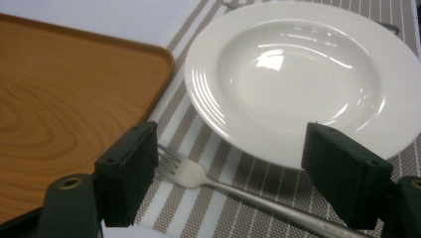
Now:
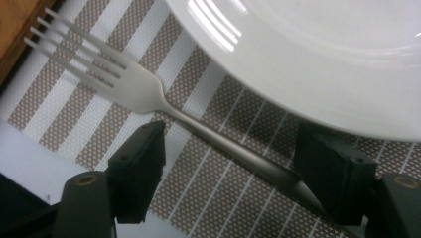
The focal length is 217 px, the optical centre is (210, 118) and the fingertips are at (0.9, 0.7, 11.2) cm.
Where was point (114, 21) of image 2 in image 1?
[169, 137]
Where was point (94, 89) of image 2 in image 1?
[161, 178]
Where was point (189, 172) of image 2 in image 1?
[230, 222]
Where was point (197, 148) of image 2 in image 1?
[232, 205]
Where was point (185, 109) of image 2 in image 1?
[220, 181]
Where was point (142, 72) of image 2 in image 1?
[190, 163]
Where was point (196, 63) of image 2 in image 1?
[221, 153]
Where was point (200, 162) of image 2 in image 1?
[236, 214]
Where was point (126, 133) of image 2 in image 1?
[185, 203]
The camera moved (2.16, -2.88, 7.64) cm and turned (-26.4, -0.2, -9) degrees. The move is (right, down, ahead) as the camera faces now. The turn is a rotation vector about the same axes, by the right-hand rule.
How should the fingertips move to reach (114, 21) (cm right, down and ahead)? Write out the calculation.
Match in image 1: (169, 137)
Lens distortion: small
Without the rotation = (169, 137) rotated by (26.4, 0.2, 9) degrees = (172, 26)
Shift in x = 172 - 114 = 58 px
Pixels from centre = 172 - 210 = -38 px
Depth = (focal length * move right - pixels from centre * move ahead) / shift = (217 * 2.16 - (-38) * 7.64) / 58 = (468.72 - (-290.32)) / 58 = 759.04 / 58 = 13.1 cm
Right of the camera = (x - centre x) * depth / focal length = (114 - 210) * 13.1 / 217 = -5.8 cm
Down from the camera = (y - centre y) * depth / focal length = (21 - 118) * 13.1 / 217 = -5.9 cm
From the fingertips = (right, down, depth) - fingertips = (-5.8, -5.9, 13.1) - (0.9, 0.7, 11.2) = (-6.7, -6.6, 1.9) cm
Would closing now pinch that exact spot? no
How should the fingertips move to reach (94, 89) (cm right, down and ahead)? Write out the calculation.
Match in image 1: (161, 178)
Lens distortion: small
Without the rotation = (161, 178) rotated by (26.4, 0.2, 9) degrees = (162, 68)
Shift in x = 162 - 94 = 68 px
Pixels from centre = 162 - 210 = -48 px
Depth = (focal length * move right - pixels from centre * move ahead) / shift = (217 * 2.16 - (-48) * 7.64) / 68 = (468.72 - (-366.72)) / 68 = 835.44 / 68 = 12.3 cm
Right of the camera = (x - centre x) * depth / focal length = (94 - 210) * 12.3 / 217 = -6.6 cm
Down from the camera = (y - centre y) * depth / focal length = (89 - 118) * 12.3 / 217 = -1.6 cm
From the fingertips = (right, down, depth) - fingertips = (-6.6, -1.6, 12.3) - (0.9, 0.7, 11.2) = (-7.5, -2.3, 1.1) cm
Would closing now pinch that exact spot? no
